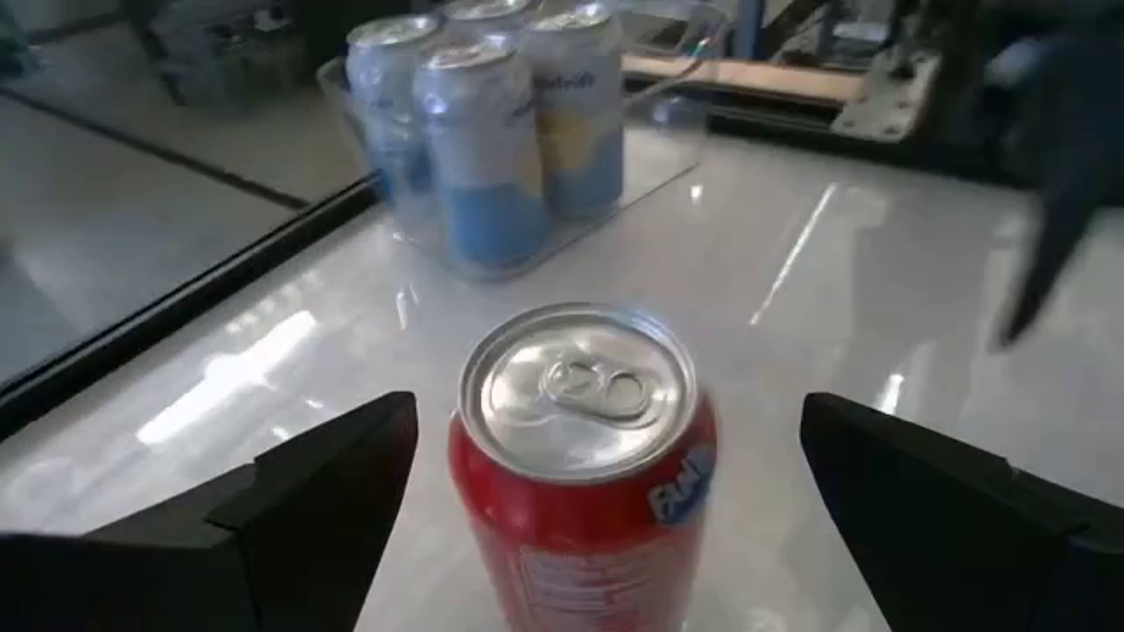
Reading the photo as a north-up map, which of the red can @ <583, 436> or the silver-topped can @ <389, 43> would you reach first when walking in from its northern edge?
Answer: the silver-topped can
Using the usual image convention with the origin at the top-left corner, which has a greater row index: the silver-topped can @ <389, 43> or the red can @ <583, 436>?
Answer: the red can
